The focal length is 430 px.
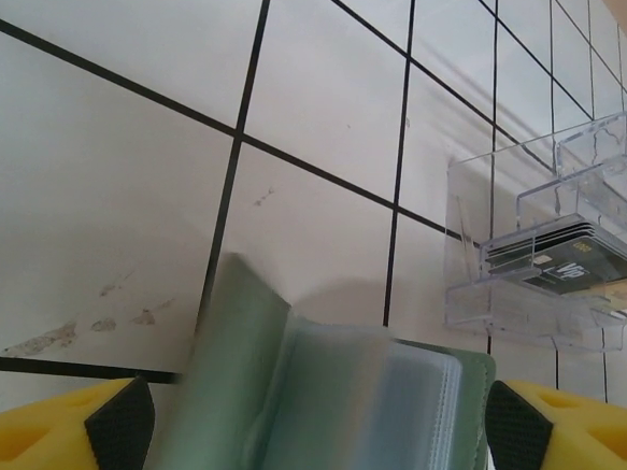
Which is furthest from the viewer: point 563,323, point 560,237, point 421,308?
point 563,323

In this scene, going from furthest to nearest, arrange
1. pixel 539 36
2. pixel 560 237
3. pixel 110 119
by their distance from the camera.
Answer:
1. pixel 539 36
2. pixel 560 237
3. pixel 110 119

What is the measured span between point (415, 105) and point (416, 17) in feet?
0.207

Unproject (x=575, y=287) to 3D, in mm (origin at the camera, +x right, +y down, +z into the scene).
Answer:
(171, 34, 274)

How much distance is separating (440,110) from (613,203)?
4.49 inches

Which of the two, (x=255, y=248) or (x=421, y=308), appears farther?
(x=421, y=308)

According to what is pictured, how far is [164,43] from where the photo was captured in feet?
0.544

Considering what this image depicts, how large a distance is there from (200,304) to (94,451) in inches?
3.50

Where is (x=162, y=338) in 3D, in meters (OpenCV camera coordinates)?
(-0.053, 0.036, 0.149)

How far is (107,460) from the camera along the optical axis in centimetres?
7.5

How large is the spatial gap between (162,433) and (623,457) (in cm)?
13.2

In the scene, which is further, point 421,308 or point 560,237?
point 421,308

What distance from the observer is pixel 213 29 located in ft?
0.592

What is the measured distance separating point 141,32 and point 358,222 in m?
0.126

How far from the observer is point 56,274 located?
0.132m

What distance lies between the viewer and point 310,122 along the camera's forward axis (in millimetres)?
207

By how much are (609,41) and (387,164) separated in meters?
0.487

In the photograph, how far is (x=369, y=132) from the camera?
0.232 meters

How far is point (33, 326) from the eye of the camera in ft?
0.414

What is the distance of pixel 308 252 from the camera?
0.195 meters

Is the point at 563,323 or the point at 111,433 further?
the point at 563,323

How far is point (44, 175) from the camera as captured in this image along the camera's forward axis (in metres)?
0.134

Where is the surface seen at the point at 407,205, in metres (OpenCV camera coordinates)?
(0.053, -0.016, 0.243)
